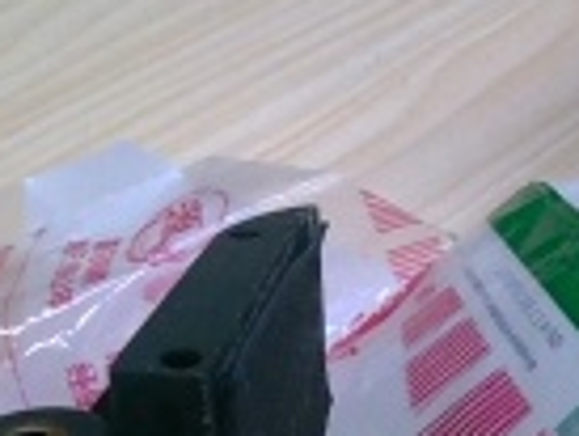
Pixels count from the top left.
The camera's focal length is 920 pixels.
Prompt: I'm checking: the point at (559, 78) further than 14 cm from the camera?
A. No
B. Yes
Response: B. Yes

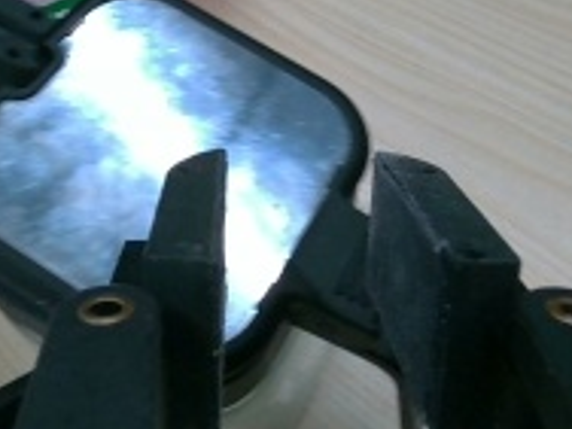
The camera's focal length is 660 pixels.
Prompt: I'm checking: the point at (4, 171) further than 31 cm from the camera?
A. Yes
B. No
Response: B. No

